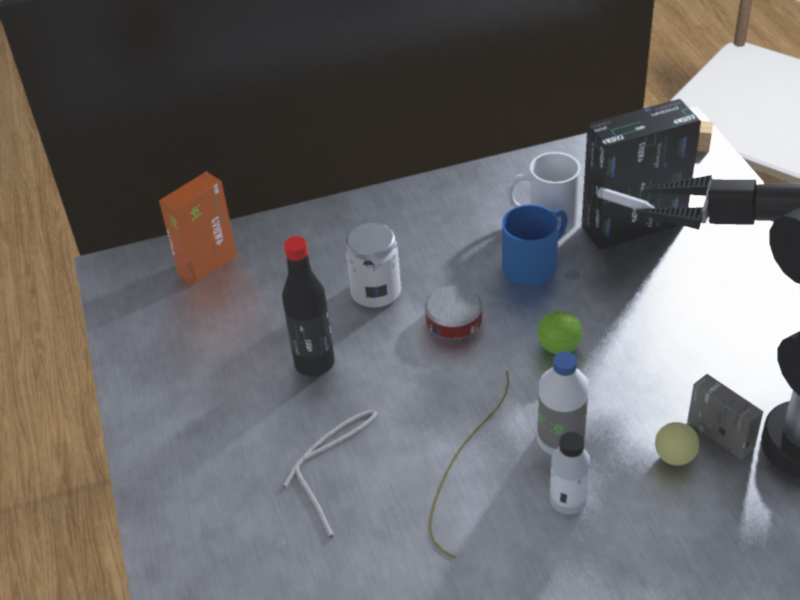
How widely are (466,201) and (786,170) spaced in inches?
37.38

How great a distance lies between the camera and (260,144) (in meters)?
2.161

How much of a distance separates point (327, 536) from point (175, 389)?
350 mm

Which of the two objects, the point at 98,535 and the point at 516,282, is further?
the point at 98,535

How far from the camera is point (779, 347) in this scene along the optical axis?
1.453 metres

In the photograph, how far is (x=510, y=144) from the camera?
7.677 feet

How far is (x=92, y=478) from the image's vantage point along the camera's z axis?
8.747ft

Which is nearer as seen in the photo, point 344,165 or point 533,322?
point 533,322

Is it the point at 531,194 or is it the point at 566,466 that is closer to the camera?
the point at 566,466

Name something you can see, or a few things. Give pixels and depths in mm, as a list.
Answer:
- marker [622, 199]: 1691 mm
- bottle [569, 474]: 1462 mm

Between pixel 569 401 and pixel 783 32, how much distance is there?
267.0 cm

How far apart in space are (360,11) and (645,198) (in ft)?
1.965

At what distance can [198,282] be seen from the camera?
1874 mm

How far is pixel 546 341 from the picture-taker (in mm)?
1689

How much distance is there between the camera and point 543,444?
5.207 feet

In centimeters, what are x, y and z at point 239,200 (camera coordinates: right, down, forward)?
(-30.2, -18.7, 223.1)

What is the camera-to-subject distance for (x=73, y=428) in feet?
9.104

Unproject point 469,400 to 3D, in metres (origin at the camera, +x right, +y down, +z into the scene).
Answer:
(0.098, 0.141, 1.666)
